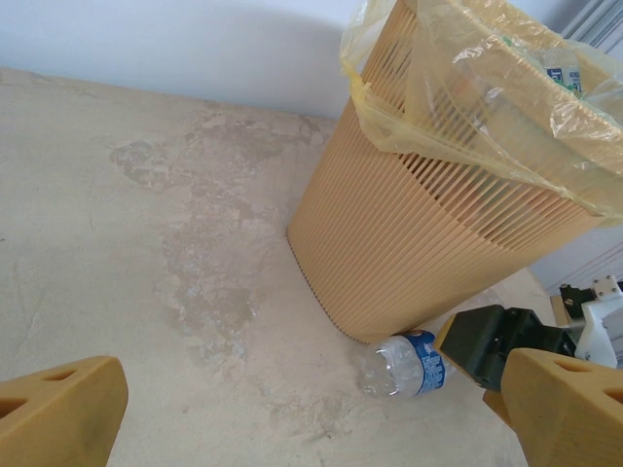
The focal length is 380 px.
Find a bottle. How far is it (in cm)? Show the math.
Pixel: (403, 367)
Edges: (397, 336), (412, 395)
Apparent size = sqrt((412 - 397)^2 + (395 - 336)^2) = 61 px
Actual size: about 6.1 cm
Distance = focal length * actual size / apparent size = 380 * 6.1 / 61 = 38.0 cm
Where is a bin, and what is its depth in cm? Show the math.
Pixel: (403, 229)
Edges: (374, 46), (504, 277)
Apparent size = sqrt((504 - 374)^2 + (277 - 46)^2) = 265 px
Actual size: about 22.2 cm
Distance = focal length * actual size / apparent size = 380 * 22.2 / 265 = 31.8 cm
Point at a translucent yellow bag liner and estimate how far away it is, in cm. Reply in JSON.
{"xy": [539, 136], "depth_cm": 21.4}
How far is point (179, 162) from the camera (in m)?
0.48
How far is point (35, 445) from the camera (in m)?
0.07
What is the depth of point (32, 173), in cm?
38.0
